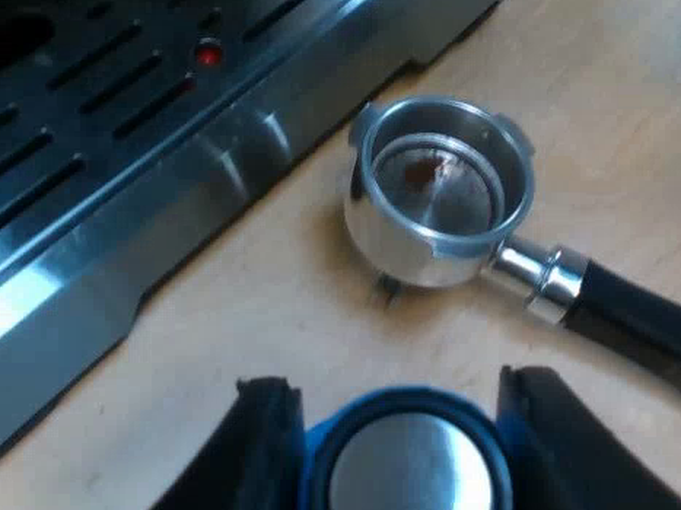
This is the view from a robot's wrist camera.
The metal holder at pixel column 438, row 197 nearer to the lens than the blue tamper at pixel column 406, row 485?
No

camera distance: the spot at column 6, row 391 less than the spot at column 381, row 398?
No

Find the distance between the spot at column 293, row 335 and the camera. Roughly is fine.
32 centimetres

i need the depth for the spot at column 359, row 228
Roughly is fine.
29 centimetres

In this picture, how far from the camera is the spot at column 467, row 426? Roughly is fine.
10 centimetres

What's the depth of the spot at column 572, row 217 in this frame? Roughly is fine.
36 centimetres

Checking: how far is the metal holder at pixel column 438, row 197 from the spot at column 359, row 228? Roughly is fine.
3 centimetres

